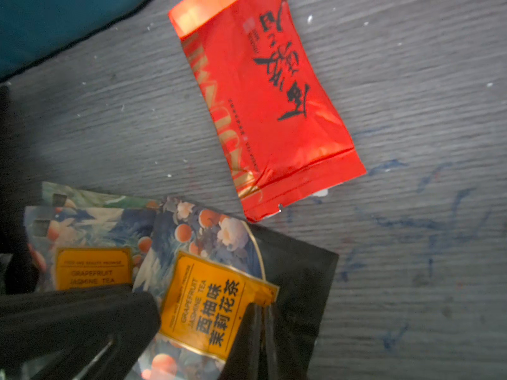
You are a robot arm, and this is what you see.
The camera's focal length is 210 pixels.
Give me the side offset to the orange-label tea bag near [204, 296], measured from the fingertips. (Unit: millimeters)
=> 28 mm left.
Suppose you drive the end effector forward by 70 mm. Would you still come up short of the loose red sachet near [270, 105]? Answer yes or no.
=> No.
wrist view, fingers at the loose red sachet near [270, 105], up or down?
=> Up.
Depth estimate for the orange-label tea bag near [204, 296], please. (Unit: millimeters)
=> Approximately 93 mm.
